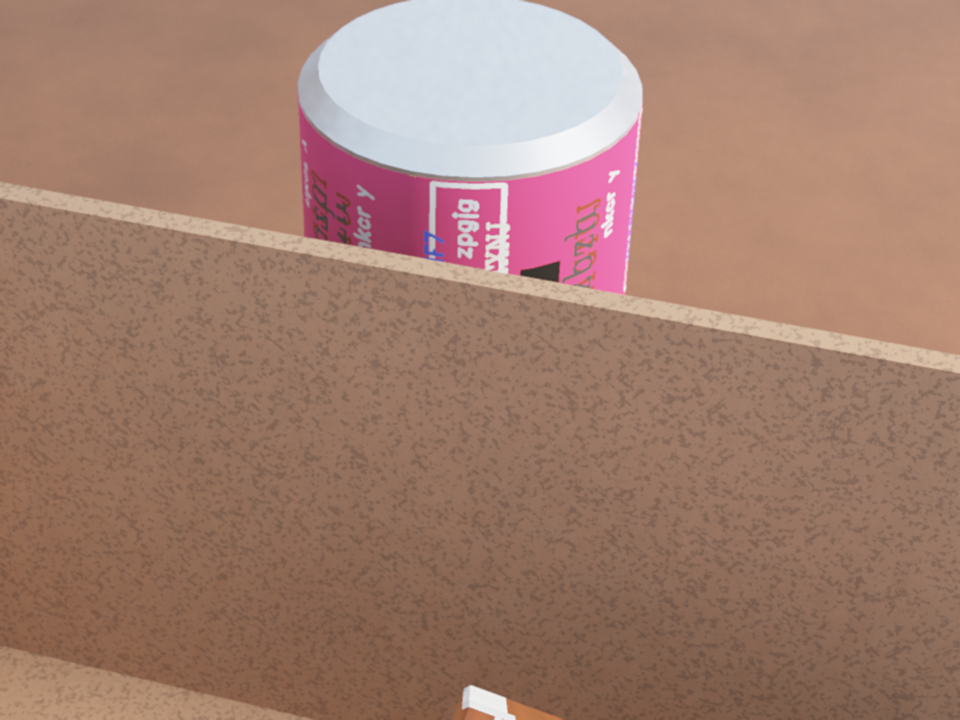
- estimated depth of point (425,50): 35 cm.
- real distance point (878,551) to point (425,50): 13 cm.
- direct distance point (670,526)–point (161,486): 10 cm.
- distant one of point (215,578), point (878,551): Point (215,578).
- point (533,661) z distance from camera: 34 cm.
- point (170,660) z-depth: 37 cm.
